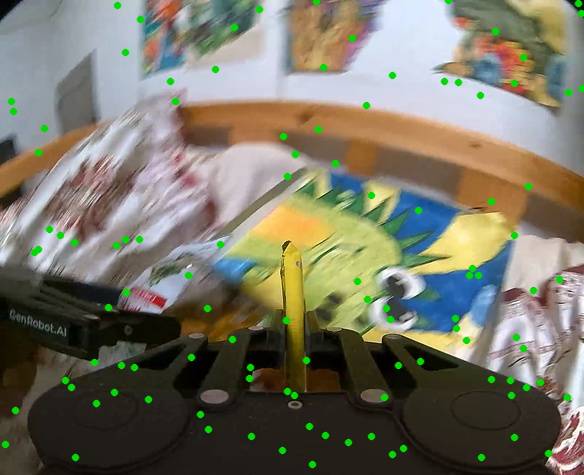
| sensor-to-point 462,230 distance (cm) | 32.2 |
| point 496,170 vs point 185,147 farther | point 185,147 |
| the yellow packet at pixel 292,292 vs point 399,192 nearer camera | yellow packet at pixel 292,292 |
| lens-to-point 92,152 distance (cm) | 37.9 |
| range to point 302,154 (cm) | 47.7 |
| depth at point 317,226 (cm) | 39.3 |
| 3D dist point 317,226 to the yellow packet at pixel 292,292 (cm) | 26.4 |
